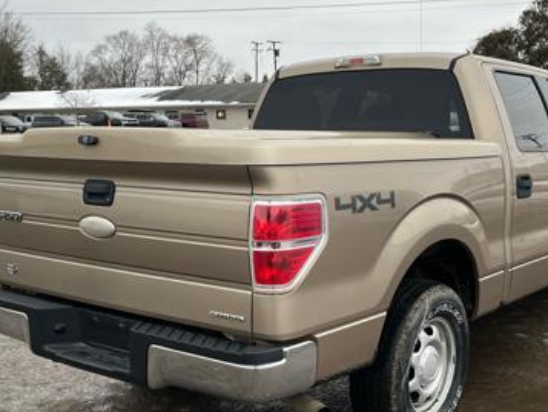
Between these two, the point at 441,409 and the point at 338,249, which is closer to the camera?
the point at 338,249

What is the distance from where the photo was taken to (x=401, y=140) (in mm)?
3368

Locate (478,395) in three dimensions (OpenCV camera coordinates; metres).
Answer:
(1.20, 1.11, 4.19)

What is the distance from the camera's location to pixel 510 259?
4036mm

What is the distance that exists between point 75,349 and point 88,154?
883 mm

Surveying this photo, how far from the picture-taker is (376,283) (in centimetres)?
304

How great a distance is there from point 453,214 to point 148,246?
1.46 m

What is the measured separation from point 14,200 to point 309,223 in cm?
167

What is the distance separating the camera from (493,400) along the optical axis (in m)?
4.11

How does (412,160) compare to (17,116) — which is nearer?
(412,160)

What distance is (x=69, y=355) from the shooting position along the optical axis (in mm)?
3283

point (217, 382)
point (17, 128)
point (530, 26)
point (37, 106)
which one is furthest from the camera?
point (37, 106)

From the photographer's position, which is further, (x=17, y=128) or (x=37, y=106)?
(x=37, y=106)

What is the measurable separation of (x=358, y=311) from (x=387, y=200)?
49cm

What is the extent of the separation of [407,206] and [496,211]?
0.89 metres

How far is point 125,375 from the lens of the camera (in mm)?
3050

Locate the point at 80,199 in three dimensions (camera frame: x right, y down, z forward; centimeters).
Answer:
(-85, -3, 328)

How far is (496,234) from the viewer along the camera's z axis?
12.7 feet

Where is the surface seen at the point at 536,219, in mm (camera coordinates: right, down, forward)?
(1578, 78, 4308)

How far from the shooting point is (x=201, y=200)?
282cm

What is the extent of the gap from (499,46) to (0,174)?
43358 mm

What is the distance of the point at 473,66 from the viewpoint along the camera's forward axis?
164 inches

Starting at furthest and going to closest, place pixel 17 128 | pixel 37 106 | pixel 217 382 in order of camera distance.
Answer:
pixel 37 106
pixel 17 128
pixel 217 382
